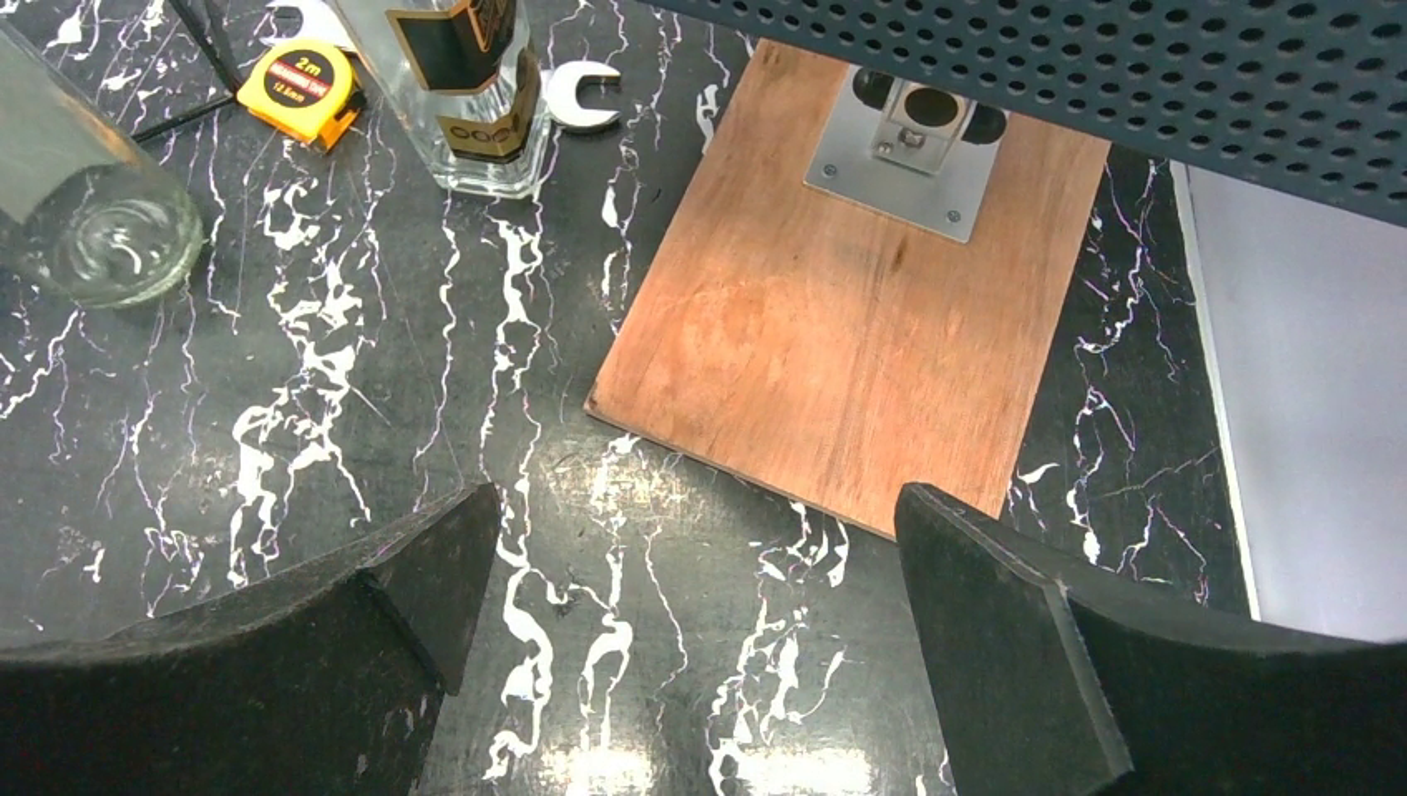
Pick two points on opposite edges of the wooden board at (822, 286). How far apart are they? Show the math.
True size ~ 21.9 cm
Edges: (664, 239), (1045, 353)
Size in pixels = sqrt((1045 - 664)**2 + (353 - 239)**2) = 398 px
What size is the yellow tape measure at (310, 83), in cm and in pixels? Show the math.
True size ~ 5.9 cm
Edges: (281, 130), (334, 46)
Size in pixels = sqrt((334 - 281)**2 + (130 - 46)**2) = 99 px
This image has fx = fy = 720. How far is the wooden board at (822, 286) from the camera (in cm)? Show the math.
Distance from the camera = focal length * true size / size in pixels = 720 * 21.9 / 398 = 39.6 cm
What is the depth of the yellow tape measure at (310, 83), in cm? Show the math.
Distance from the camera = focal length * true size / size in pixels = 720 * 5.9 / 99 = 42.9 cm
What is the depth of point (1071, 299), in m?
0.415
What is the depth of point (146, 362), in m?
0.384
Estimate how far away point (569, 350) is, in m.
0.395
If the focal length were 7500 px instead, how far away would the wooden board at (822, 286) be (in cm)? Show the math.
Distance from the camera = focal length * true size / size in pixels = 7500 * 21.9 / 398 = 412.7 cm
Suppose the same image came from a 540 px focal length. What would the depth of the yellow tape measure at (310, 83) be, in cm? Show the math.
Distance from the camera = focal length * true size / size in pixels = 540 * 5.9 / 99 = 32.2 cm
